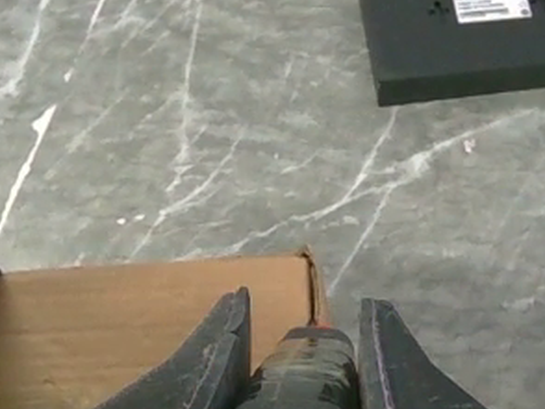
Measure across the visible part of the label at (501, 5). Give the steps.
Physical span ≈ 4.7 cm
Edges: (455, 10), (529, 3)
Apparent span = √((529 - 455)² + (10 - 3)²) = 74 px
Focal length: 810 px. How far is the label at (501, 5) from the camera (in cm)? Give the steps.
Distance from the camera = focal length × physical span / apparent span = 810 × 4.7 / 74 = 51.4 cm
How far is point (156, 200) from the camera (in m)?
0.47
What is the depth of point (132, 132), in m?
0.49
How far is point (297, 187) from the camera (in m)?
0.47
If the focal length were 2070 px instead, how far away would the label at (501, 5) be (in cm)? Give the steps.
Distance from the camera = focal length × physical span / apparent span = 2070 × 4.7 / 74 = 131.5 cm
